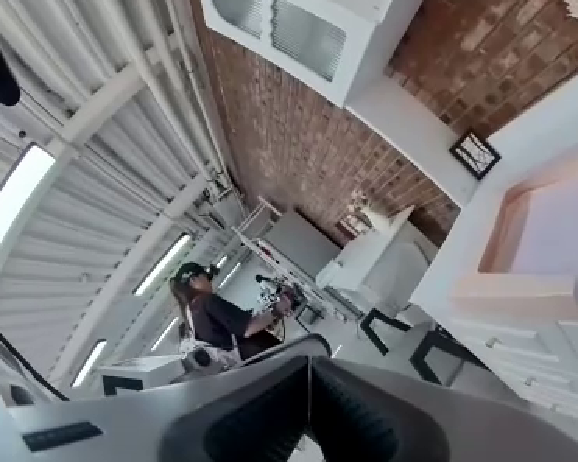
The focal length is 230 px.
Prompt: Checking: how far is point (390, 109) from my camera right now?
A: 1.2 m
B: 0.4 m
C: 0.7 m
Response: C

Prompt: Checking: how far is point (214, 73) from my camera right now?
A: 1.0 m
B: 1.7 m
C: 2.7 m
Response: B

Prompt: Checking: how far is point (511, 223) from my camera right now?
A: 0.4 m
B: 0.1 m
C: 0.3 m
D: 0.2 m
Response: A

